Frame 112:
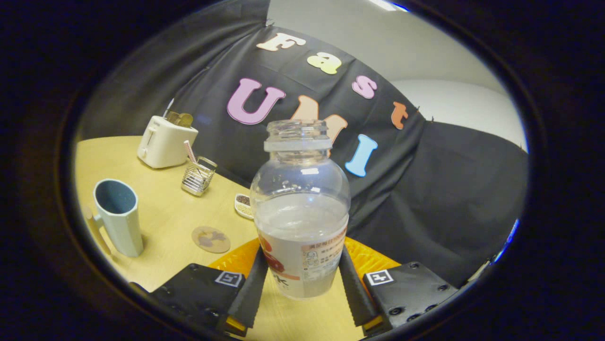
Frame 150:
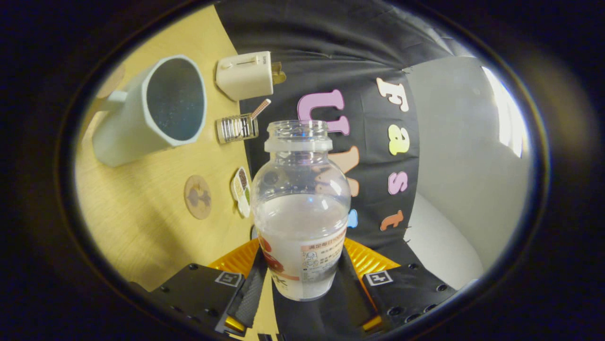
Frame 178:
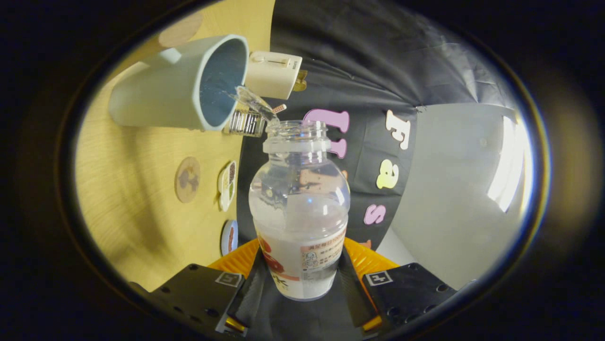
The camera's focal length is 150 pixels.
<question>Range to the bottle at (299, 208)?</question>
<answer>3.2 inches</answer>
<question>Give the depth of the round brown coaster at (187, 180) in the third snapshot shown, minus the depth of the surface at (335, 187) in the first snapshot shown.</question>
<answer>3.5 inches</answer>
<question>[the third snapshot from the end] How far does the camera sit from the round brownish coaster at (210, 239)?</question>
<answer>8.4 inches</answer>
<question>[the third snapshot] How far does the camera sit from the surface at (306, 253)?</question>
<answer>3.3 inches</answer>
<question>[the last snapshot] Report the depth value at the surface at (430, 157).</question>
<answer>47.2 inches</answer>
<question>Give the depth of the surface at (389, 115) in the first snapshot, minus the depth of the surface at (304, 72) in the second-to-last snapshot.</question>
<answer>9.9 inches</answer>
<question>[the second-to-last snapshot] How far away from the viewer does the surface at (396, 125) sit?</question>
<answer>38.3 inches</answer>
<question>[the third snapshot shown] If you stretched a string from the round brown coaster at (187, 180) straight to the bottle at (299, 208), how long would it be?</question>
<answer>7.8 inches</answer>
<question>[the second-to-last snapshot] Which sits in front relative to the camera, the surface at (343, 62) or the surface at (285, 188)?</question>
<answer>the surface at (285, 188)</answer>
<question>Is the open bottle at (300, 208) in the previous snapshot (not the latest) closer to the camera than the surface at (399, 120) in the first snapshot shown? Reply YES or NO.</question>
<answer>YES</answer>
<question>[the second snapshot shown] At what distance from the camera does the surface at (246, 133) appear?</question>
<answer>13.7 inches</answer>
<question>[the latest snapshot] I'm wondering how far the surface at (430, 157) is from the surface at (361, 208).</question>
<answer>38.7 inches</answer>
